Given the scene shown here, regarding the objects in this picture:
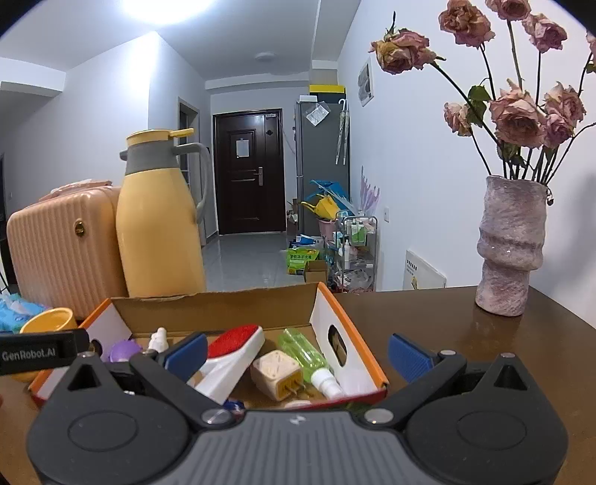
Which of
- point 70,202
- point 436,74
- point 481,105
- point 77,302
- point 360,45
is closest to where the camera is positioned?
point 481,105

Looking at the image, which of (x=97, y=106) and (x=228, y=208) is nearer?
(x=97, y=106)

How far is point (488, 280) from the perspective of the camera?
420mm

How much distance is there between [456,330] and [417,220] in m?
1.021

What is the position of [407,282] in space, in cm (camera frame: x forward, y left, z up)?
(138.2, -57.2, -6.8)

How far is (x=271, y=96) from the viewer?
12.861 feet

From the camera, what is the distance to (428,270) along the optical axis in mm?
1157

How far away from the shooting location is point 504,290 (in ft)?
1.282

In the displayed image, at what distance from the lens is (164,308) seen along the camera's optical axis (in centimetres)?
37.5

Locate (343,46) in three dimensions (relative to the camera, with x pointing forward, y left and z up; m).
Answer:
(2.408, -0.512, 2.571)

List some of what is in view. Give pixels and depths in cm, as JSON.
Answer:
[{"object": "tabletop", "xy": [465, 336], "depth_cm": 36.3}]

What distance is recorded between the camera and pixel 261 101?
155.61 inches

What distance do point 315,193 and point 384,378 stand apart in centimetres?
264.6

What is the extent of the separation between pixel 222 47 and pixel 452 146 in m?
3.262

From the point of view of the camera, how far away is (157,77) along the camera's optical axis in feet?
6.989

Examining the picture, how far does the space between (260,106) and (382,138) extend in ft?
10.393

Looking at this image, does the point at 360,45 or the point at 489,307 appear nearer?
the point at 489,307

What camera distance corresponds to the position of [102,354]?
0.950 ft
